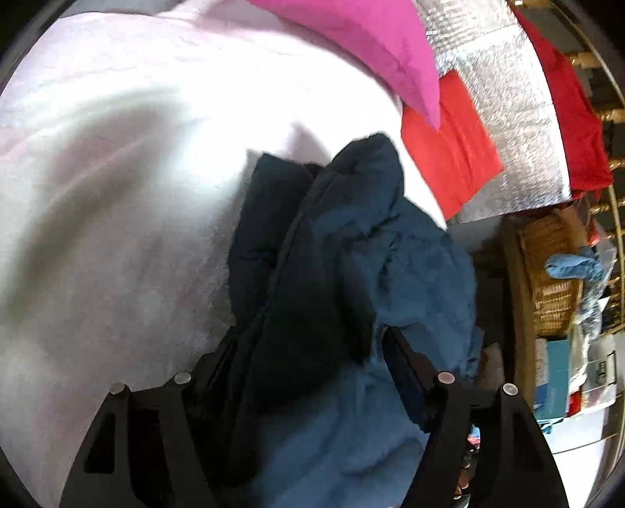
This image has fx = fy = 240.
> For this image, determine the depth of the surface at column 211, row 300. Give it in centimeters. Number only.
12.7
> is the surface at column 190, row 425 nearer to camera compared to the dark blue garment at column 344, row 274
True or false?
True
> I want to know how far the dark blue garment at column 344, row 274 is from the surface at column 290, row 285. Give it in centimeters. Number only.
3.0
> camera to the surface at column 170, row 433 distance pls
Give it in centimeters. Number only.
4.4
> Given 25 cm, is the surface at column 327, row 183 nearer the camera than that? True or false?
True
